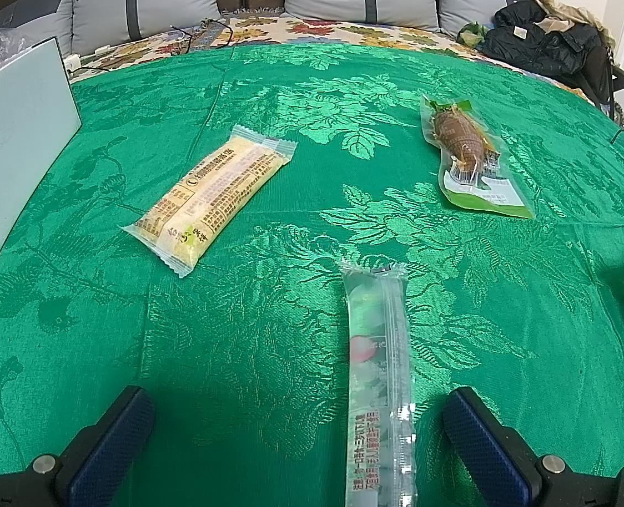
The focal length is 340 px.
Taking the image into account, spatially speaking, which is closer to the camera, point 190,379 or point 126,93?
point 190,379

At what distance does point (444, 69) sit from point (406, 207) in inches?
13.27

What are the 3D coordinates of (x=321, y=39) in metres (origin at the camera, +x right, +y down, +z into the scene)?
(0.029, -0.545, 0.746)

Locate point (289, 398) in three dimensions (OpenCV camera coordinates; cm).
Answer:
(-0.8, 5.0, 11.2)

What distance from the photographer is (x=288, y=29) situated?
836 mm

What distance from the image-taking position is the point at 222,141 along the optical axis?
0.742ft

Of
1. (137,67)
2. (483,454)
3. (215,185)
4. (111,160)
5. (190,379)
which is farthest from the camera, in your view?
(137,67)

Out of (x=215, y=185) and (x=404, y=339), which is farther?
(x=215, y=185)

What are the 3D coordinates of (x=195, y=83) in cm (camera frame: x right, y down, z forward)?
(-11.9, -18.2, 31.4)

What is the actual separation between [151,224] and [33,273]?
83 millimetres

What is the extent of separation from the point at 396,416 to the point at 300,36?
2.964 ft

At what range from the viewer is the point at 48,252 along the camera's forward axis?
6.10 inches

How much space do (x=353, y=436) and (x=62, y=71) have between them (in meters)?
0.36

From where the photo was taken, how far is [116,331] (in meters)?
0.12

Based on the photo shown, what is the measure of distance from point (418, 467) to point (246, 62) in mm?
418

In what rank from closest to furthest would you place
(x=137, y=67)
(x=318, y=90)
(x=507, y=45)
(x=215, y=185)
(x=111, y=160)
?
(x=215, y=185), (x=111, y=160), (x=318, y=90), (x=137, y=67), (x=507, y=45)

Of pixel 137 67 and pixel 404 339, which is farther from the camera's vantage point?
pixel 137 67

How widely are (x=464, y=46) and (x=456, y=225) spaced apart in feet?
3.59

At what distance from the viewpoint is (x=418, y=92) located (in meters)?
0.31

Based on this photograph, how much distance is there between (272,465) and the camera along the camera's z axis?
9.5 cm

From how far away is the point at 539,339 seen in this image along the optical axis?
128 millimetres

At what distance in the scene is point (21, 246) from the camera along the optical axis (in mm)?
159

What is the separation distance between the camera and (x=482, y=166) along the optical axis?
20.0 centimetres
